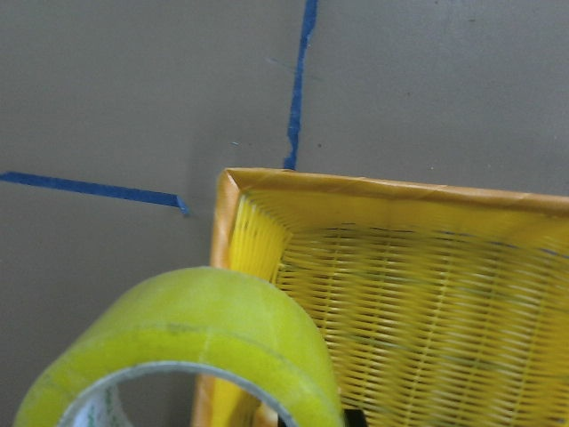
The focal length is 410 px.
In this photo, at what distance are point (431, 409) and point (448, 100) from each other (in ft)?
0.725

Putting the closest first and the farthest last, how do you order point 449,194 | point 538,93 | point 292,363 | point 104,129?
1. point 292,363
2. point 449,194
3. point 538,93
4. point 104,129

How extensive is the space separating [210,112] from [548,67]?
0.247 meters

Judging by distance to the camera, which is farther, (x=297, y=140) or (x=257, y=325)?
(x=297, y=140)

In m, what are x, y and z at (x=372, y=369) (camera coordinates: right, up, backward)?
(0.063, -0.114, -0.299)

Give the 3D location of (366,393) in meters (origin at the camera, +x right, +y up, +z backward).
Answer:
(0.059, -0.132, -0.300)

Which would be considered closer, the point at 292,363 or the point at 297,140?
the point at 292,363

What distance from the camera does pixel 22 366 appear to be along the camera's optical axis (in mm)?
372

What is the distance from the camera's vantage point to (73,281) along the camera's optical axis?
0.360 m

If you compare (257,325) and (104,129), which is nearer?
(257,325)

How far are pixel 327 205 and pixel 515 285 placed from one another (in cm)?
14.0

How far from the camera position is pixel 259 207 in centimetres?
27.1

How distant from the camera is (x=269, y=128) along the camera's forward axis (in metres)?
0.321

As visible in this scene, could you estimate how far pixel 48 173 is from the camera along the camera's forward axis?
362 millimetres

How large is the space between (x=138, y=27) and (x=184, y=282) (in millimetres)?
292

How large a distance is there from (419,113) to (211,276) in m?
0.225

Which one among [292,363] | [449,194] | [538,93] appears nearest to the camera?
[292,363]

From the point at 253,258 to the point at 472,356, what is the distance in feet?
0.546

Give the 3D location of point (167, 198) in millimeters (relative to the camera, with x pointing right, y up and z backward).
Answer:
(-98, 11, -340)

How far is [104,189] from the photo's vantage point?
0.351 meters

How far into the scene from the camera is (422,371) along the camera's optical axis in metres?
0.291

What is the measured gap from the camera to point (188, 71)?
1.094ft

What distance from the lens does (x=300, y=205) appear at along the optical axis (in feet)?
0.888
